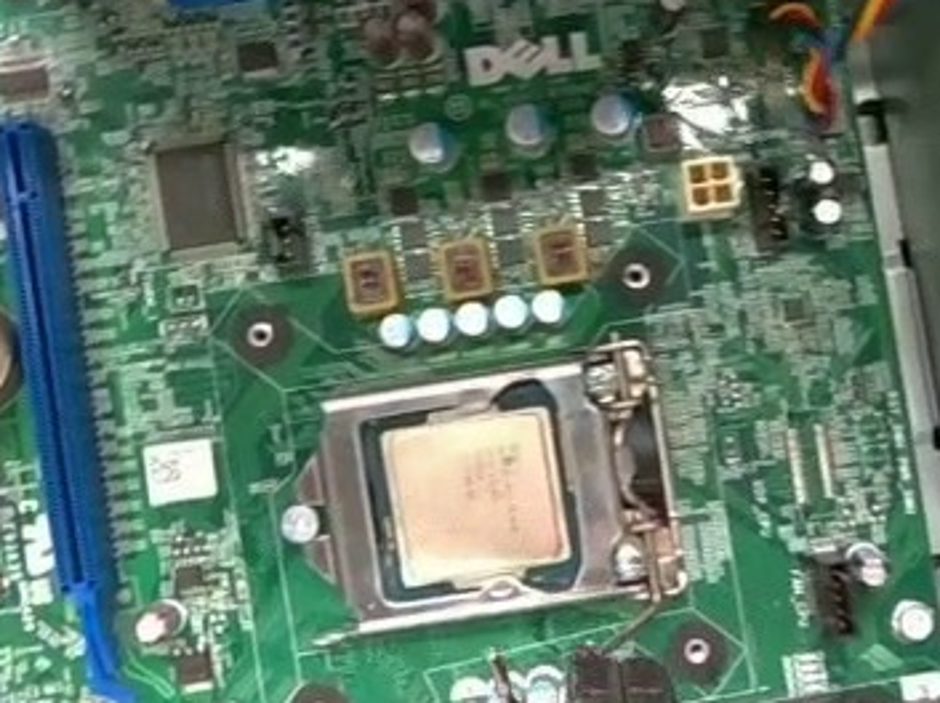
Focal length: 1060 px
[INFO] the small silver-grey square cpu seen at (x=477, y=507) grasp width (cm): 3
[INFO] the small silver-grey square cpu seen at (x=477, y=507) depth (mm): 202
